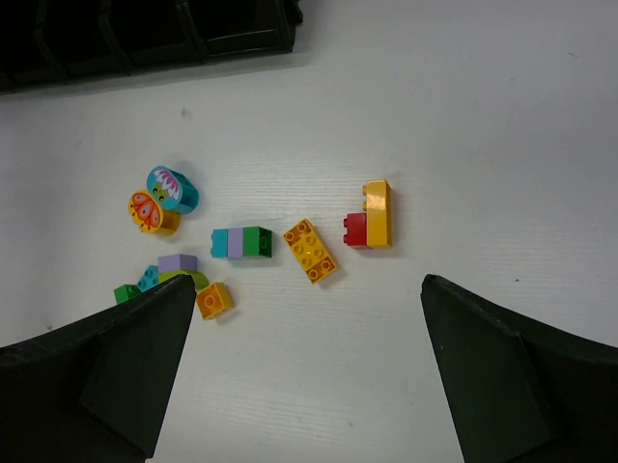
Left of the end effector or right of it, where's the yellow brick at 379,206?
right

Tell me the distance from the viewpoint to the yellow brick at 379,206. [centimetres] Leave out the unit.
35.6

